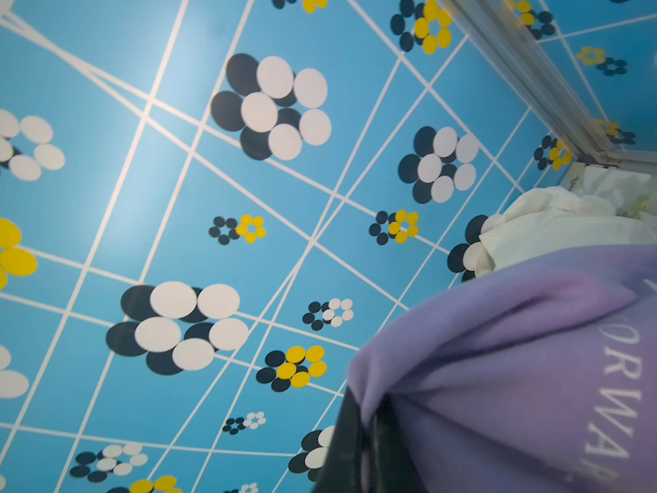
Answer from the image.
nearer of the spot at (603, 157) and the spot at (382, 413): the spot at (382, 413)
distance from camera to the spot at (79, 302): 38 centimetres
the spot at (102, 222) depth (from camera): 35 centimetres
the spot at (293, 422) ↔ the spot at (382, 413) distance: 54 centimetres
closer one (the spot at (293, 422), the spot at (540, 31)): the spot at (540, 31)
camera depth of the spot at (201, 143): 34 centimetres
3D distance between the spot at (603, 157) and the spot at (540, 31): 25 centimetres
